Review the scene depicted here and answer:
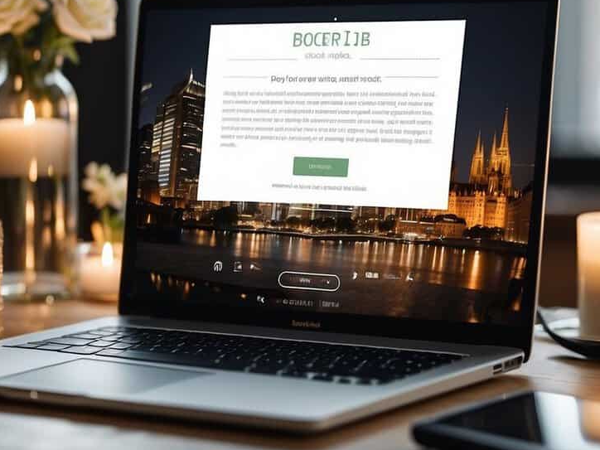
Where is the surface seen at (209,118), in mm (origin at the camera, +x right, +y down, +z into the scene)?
(-88, -103, 1086)

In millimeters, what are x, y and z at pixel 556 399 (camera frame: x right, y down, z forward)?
(173, 118, 769)

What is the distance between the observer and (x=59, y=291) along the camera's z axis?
133 cm

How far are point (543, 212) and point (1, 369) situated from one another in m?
0.45

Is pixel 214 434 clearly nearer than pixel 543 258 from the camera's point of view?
Yes

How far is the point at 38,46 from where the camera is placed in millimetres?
1356

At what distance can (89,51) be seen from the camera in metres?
2.93

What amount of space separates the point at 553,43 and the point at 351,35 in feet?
0.61

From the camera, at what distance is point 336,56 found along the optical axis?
3.43 ft

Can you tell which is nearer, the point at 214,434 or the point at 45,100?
the point at 214,434

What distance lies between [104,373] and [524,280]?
36 cm

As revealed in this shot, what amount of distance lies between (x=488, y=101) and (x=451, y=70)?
5 centimetres

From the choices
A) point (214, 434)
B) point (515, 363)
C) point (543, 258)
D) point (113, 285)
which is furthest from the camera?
point (543, 258)

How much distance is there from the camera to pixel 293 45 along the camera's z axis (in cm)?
106

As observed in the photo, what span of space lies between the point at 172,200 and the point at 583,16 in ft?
5.84

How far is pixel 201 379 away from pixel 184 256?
30 cm

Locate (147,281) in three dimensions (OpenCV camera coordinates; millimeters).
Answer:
(-150, 55, 1097)

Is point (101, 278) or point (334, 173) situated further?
point (101, 278)

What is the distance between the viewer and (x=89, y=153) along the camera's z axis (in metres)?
2.95

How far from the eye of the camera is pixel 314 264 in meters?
1.03

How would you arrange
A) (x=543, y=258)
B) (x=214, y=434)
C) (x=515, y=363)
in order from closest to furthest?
(x=214, y=434) < (x=515, y=363) < (x=543, y=258)

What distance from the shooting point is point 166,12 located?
1.12 metres

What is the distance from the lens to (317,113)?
104 centimetres
